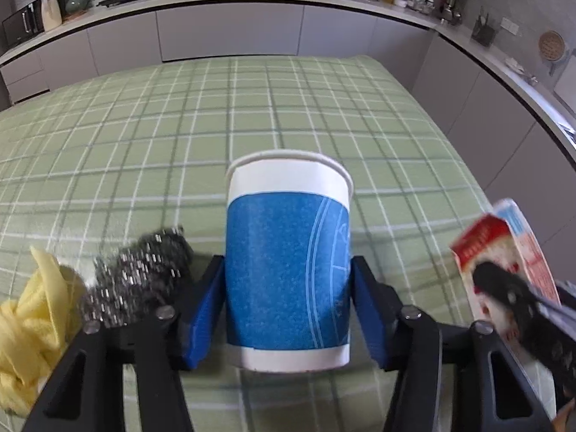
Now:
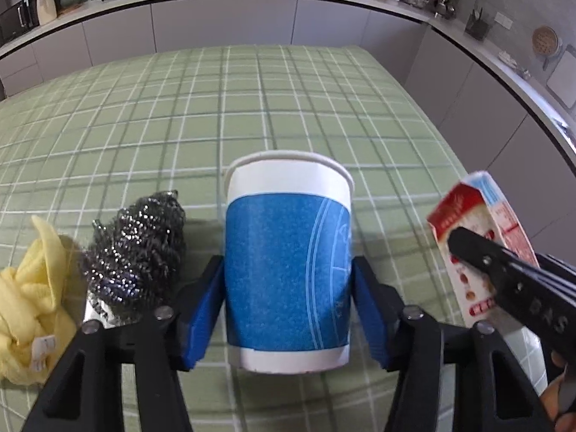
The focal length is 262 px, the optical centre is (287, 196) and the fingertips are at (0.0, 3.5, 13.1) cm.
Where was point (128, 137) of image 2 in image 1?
[130, 157]
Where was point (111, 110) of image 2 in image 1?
[113, 127]
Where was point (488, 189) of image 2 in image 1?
[513, 219]
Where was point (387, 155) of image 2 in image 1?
[405, 179]
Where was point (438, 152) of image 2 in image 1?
[456, 173]
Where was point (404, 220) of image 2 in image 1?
[423, 249]
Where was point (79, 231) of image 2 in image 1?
[82, 260]
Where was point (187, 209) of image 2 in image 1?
[195, 241]
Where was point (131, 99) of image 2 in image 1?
[134, 115]
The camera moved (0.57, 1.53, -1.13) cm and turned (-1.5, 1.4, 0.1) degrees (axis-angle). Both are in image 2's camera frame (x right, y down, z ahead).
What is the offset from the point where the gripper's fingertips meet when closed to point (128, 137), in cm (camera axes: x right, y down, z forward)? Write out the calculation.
In image 1: (130, 157)
Lens distortion: too large to triangulate
Estimated depth ≈ 19.3 cm
Right of the camera ≈ -13.8 cm
Down from the camera ≈ -5.1 cm
From the fingertips = (right, down, depth) - fingertips = (-13.8, -5.1, 19.3) - (0.0, 3.5, 13.1) = (-13.8, -8.6, 6.2) cm
Between the fingers? no
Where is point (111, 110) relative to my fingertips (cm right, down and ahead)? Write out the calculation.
In image 1: (113, 127)
Lens distortion: too large to triangulate
Estimated depth ≈ 21.3 cm
Right of the camera ≈ -17.9 cm
Down from the camera ≈ -8.7 cm
From the fingertips = (right, down, depth) - fingertips = (-17.9, -8.7, 21.3) - (0.0, 3.5, 13.1) = (-17.9, -12.2, 8.2) cm
Between the fingers? no
